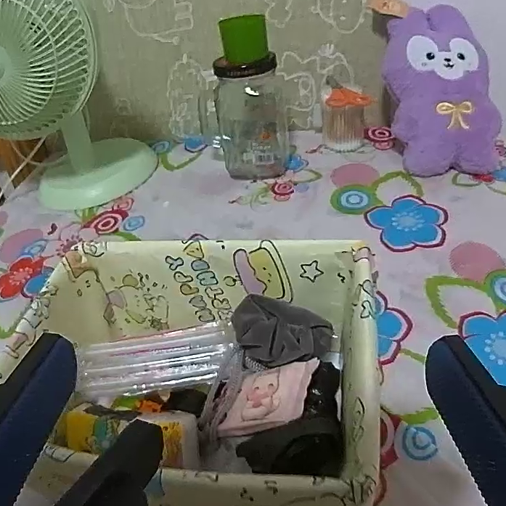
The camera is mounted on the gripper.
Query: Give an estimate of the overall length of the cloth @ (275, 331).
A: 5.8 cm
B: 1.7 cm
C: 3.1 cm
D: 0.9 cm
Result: A
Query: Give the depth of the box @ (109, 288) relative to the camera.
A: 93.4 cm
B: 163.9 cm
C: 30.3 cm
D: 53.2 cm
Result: C
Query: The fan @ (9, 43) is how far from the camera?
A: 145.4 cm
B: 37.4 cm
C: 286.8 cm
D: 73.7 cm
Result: B
